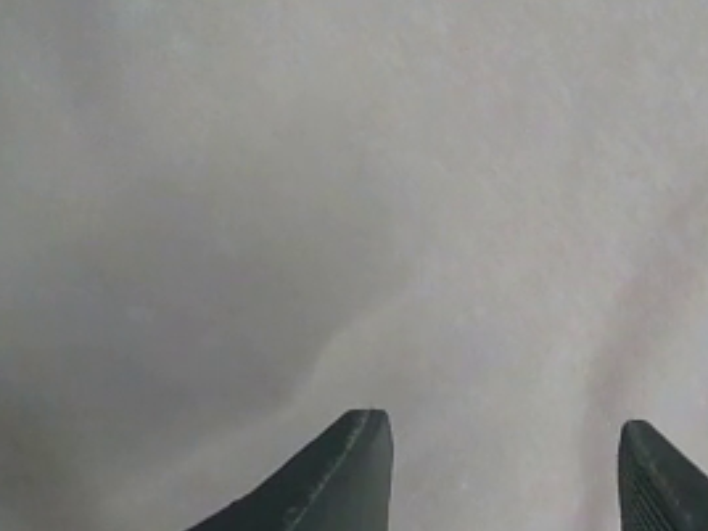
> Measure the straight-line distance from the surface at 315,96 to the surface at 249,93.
0.4 inches
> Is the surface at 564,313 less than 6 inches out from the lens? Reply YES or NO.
NO
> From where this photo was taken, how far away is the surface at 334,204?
7.1 inches
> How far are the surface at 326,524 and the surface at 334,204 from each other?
3.4 inches
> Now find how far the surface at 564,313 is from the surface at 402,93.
2.2 inches
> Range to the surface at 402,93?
6.9 inches
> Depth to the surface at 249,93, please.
6.7 inches
